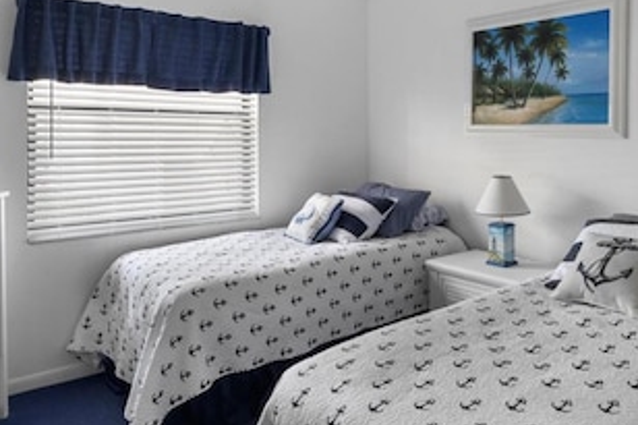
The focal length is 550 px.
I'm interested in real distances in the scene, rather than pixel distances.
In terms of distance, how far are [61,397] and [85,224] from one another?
35.1 inches

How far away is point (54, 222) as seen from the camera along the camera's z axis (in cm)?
320

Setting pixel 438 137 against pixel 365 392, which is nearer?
pixel 365 392

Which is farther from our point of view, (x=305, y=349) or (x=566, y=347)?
(x=305, y=349)

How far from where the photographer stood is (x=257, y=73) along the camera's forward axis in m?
3.63

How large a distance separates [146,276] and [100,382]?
2.76ft

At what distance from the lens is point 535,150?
3.07 metres

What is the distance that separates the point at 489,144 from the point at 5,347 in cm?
280

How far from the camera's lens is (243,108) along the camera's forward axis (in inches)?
148

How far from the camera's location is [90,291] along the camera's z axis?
10.9 ft

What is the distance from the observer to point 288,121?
3912 millimetres

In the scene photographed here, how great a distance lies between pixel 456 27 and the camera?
344 centimetres

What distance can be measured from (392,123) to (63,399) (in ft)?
8.63

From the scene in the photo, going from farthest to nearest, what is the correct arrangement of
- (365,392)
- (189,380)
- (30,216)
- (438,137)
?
(438,137)
(30,216)
(189,380)
(365,392)

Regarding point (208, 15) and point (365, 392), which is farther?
point (208, 15)

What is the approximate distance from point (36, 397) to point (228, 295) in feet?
4.23

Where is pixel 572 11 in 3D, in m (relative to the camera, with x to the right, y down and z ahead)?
(1.39, -1.10, 2.75)

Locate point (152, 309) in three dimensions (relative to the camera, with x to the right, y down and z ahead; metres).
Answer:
(-0.72, 0.41, 2.63)

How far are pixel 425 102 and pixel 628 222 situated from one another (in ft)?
5.61

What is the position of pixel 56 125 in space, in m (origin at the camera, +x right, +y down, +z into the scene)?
(-1.41, -0.50, 3.15)

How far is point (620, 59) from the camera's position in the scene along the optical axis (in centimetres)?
258

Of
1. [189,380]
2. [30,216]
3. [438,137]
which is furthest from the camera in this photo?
[438,137]

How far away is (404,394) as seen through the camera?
1.48 meters
